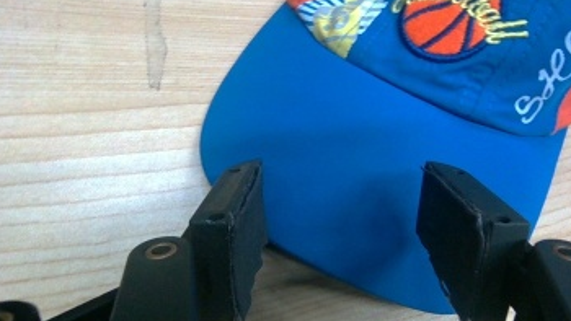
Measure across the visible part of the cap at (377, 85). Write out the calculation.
Physical size ~ 14.1 cm
Edge pixels: (258, 33), (554, 164)
Size in the image = sqrt((554 - 258)**2 + (164 - 33)**2) = 324 px
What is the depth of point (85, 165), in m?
0.132
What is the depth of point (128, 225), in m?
0.125
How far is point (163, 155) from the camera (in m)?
0.139
